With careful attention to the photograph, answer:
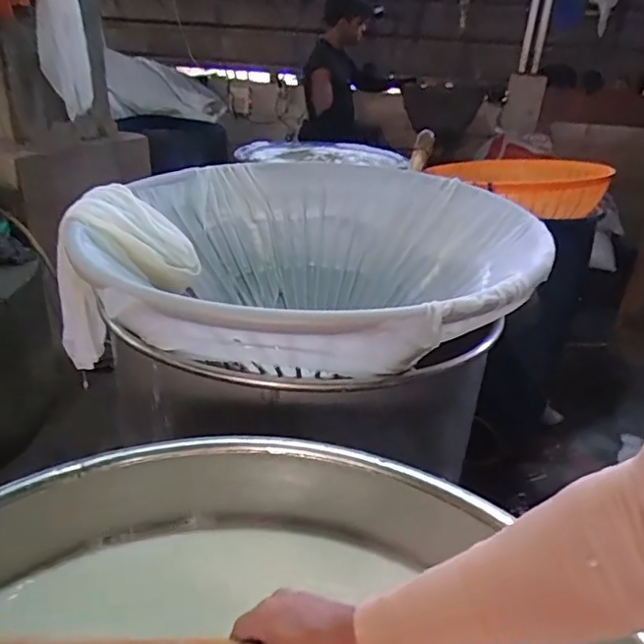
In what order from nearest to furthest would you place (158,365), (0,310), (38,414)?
(158,365), (0,310), (38,414)

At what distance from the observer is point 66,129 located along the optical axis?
1.941 m

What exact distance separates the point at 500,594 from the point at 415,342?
407 millimetres

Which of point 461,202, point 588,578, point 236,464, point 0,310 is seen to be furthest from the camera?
point 0,310

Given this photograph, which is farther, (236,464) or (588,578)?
(236,464)

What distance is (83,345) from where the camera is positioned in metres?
1.190

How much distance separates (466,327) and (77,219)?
0.703 meters

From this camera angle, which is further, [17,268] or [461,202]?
[17,268]

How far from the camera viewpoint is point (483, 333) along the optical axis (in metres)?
0.946

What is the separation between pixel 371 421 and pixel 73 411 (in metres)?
1.387

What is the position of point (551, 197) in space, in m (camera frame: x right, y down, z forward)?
(0.616, -0.336, 1.531)

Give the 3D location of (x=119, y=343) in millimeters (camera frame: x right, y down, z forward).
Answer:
(-332, 35, 924)

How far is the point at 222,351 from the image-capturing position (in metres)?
0.846

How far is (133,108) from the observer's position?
2.596 m

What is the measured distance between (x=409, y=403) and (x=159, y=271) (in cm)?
57.2

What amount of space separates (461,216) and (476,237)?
10.0 cm

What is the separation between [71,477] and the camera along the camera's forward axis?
2.145 ft

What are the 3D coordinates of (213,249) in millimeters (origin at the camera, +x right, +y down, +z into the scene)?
(-258, -174, 1352)

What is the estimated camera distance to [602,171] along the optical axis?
1.557 m

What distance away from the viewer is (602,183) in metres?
1.558

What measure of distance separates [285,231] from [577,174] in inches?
32.47

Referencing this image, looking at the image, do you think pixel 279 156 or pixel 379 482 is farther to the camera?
pixel 279 156

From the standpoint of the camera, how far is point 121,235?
1063mm
